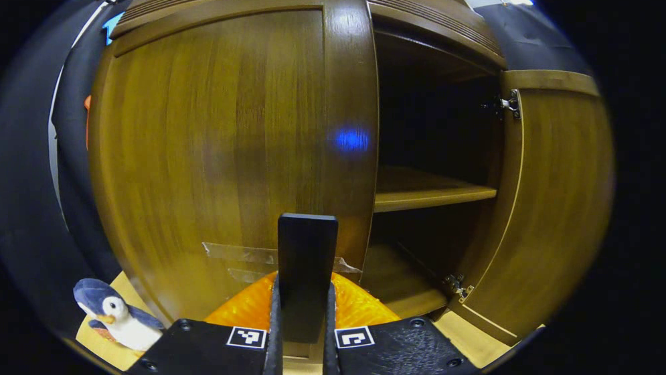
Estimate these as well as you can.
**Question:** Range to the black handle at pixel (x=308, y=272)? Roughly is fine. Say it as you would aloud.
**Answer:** eleven centimetres

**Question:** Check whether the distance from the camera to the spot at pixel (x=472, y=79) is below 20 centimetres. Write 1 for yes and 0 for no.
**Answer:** 0

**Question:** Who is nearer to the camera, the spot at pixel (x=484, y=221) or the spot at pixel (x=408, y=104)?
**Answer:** the spot at pixel (x=484, y=221)

